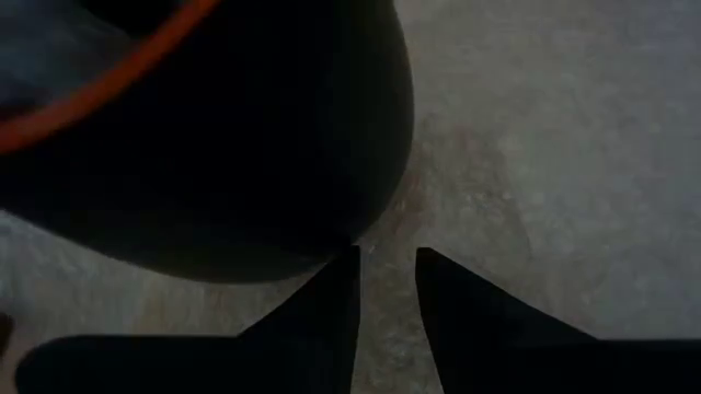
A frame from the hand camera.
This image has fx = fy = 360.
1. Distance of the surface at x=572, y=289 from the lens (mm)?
115 mm
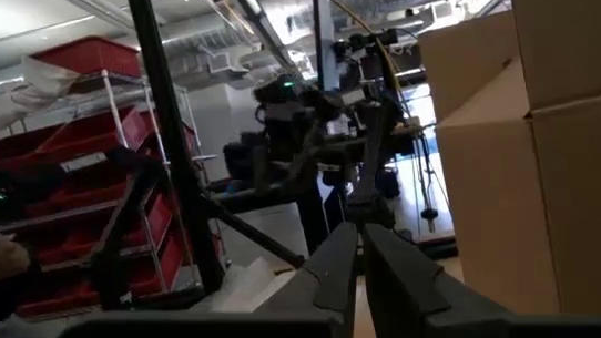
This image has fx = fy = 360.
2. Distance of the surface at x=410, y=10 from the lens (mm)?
4475 mm
